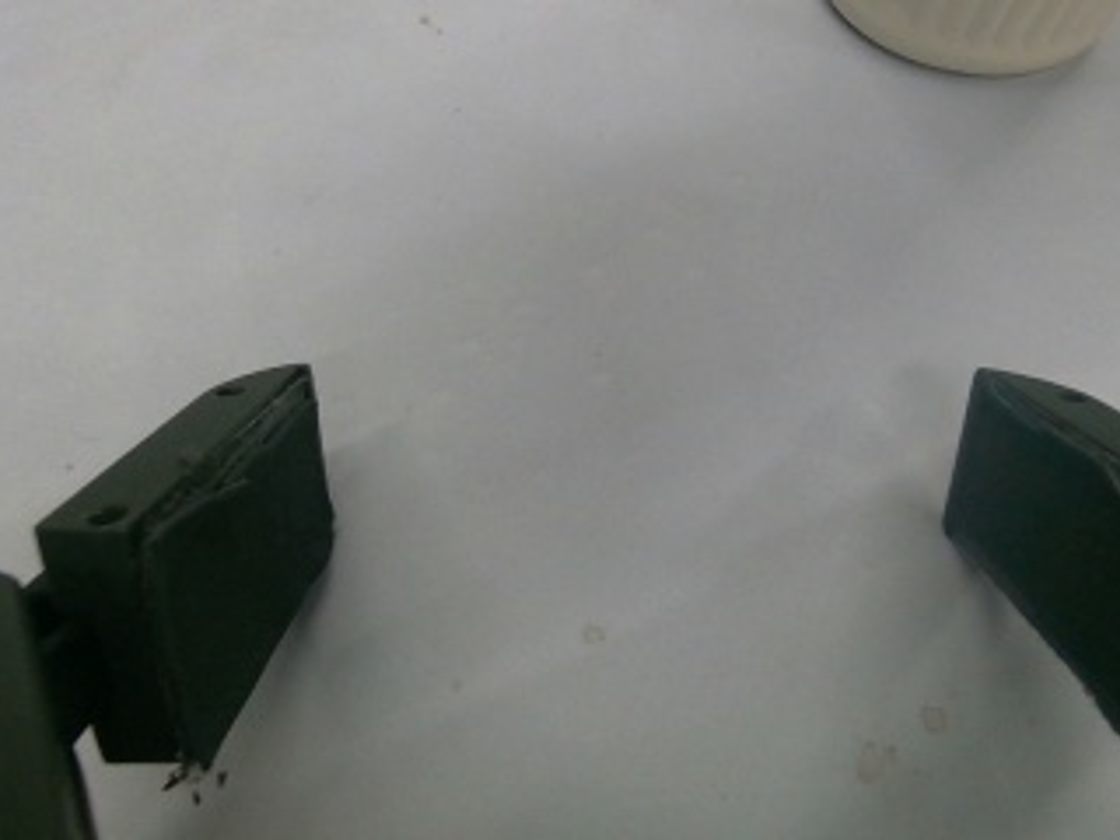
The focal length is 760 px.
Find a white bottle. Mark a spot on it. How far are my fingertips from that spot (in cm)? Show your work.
Where the fingertips would meet: pixel (659, 433), depth ≈ 11.2 cm
White bottle: pixel (971, 36), depth ≈ 13.5 cm
Ahead = object depth - fingertip depth = 13.5 - 11.2 = 2.3 cm
Right of the fingertips ≈ 5.8 cm
Down from the fingertips ≈ -7.1 cm
Straight-line distance = sqrt(ahead^2 + right^2 + down^2) = sqrt(2.3^2 + 5.8^2 + (-7.1)^2) = 9.5 cm
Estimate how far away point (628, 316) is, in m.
0.115
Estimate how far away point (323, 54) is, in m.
0.136
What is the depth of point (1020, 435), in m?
0.080
